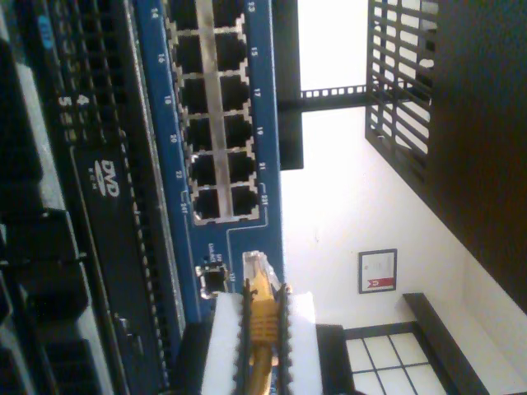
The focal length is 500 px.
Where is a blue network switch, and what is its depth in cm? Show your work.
Position in the image: (209, 70)
Edges: (160, 161), (277, 154)
Size in pixels = √((277 - 160)² + (161 - 154)²) = 117 px
True size ≈ 4.2 cm
Depth = focal length · true size / size in pixels = 500 · 4.2 / 117 = 17.9 cm
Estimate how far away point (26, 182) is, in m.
0.161
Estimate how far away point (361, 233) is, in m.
4.270
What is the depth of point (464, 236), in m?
0.384
